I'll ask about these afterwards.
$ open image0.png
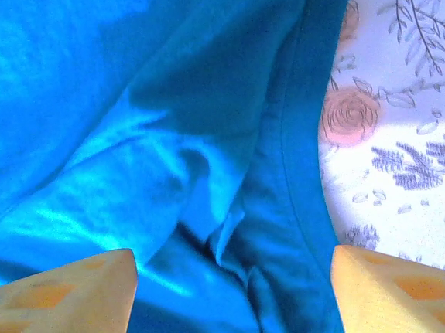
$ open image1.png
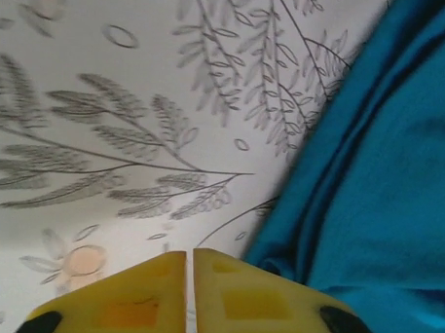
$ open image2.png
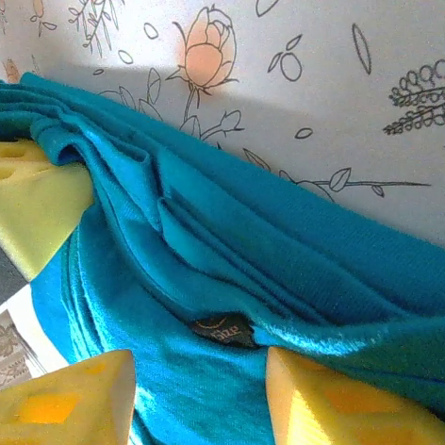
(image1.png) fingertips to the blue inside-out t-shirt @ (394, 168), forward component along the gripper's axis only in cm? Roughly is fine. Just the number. 4
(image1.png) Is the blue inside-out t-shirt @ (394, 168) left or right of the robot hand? right
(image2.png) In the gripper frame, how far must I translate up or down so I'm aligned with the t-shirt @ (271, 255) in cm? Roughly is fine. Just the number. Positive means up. 3
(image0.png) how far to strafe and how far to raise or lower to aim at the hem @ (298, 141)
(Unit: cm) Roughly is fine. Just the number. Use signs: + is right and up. 3, 2
